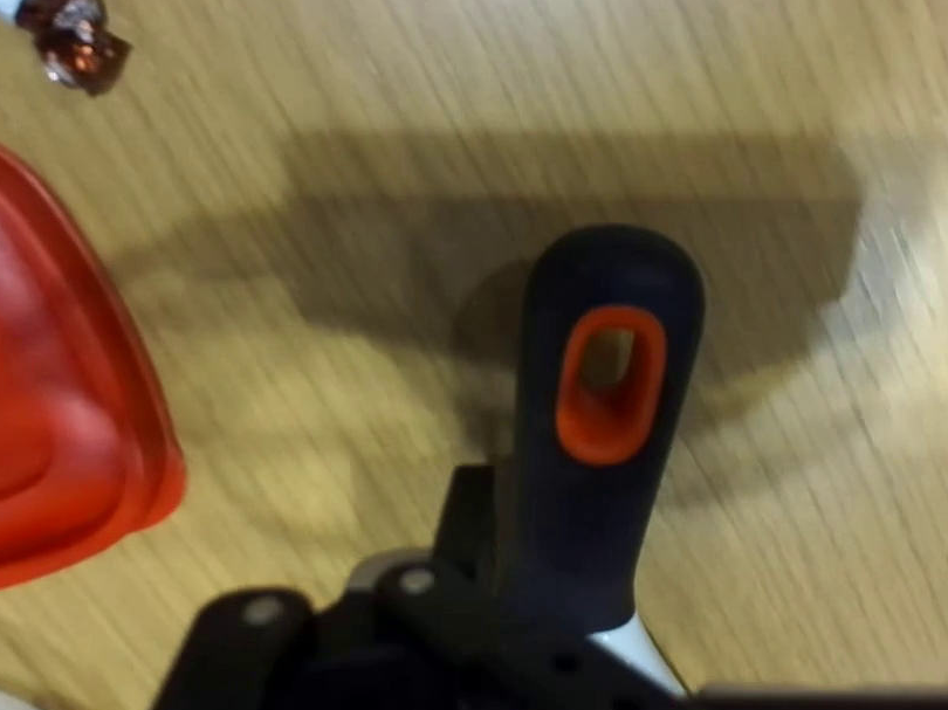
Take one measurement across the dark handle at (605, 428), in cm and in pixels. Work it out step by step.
Real size ~ 3.5 cm
Edges: (516, 407), (670, 444)
Size in pixels = sqrt((670 - 516)**2 + (444 - 407)**2) = 158 px
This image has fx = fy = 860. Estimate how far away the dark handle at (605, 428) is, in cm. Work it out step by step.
Distance = focal length * real size / size in pixels = 860 * 3.5 / 158 = 19.1 cm
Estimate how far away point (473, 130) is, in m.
0.19
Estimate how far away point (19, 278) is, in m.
0.19
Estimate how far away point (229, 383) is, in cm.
21.4
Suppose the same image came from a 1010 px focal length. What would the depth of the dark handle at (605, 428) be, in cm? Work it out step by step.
Distance = focal length * real size / size in pixels = 1010 * 3.5 / 158 = 22.4 cm
